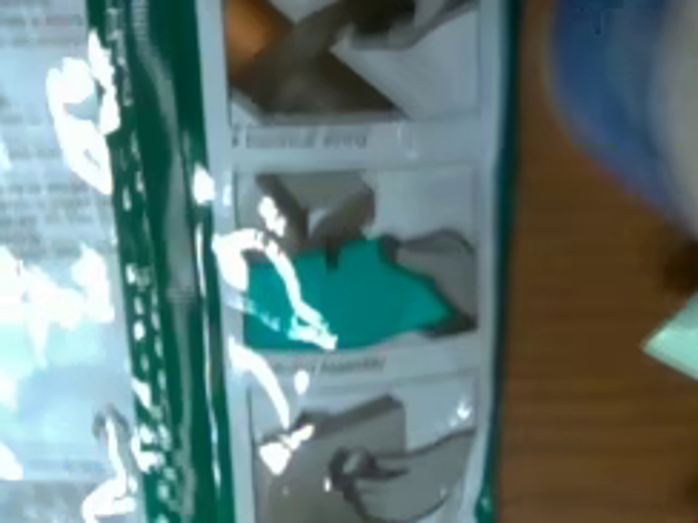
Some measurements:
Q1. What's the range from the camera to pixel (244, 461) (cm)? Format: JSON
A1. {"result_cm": 20.4}

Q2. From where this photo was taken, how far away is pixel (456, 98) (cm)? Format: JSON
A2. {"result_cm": 18.6}

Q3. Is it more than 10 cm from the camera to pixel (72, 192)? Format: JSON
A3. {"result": true}

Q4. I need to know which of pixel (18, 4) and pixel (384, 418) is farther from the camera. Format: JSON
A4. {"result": "pixel (384, 418)"}

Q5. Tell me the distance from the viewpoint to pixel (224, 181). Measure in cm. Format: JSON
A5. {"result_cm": 18.4}

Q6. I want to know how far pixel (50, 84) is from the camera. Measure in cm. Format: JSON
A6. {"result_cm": 18.0}

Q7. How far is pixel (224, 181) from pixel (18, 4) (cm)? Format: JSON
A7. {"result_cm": 5.0}

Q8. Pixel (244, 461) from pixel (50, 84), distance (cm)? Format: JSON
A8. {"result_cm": 8.8}

